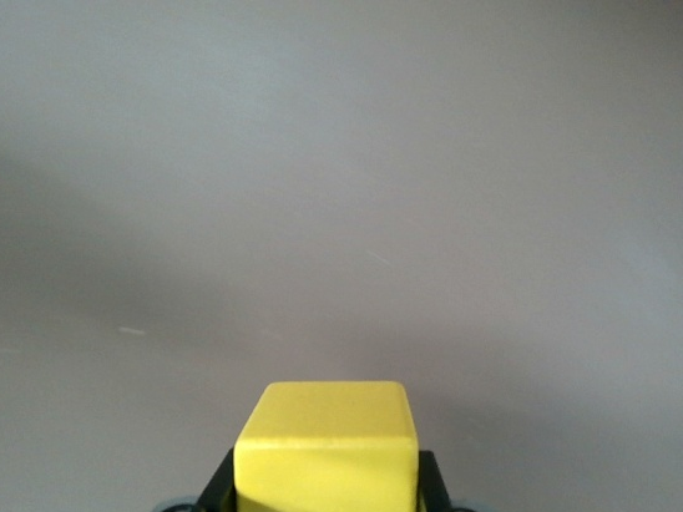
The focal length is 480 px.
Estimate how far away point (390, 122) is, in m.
0.319
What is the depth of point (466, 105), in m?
0.315
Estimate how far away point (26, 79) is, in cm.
32.7
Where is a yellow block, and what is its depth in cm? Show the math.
Pixel: (327, 451)
Endpoints: (237, 489), (416, 489)
Size in the image = 416 - 237 = 179 px
Actual size: about 4.8 cm
Depth = focal length * actual size / size in the image = 480 * 4.8 / 179 = 12.9 cm
